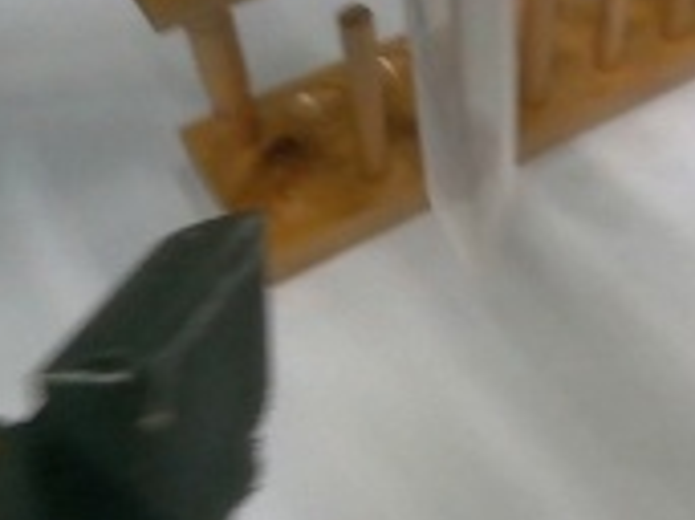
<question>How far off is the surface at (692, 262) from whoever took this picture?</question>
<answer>0.257 m</answer>
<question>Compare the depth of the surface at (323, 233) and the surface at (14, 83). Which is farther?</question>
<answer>The surface at (14, 83)</answer>
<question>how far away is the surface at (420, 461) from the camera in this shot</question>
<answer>0.230 m</answer>
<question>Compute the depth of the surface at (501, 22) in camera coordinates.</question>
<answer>0.120 m</answer>
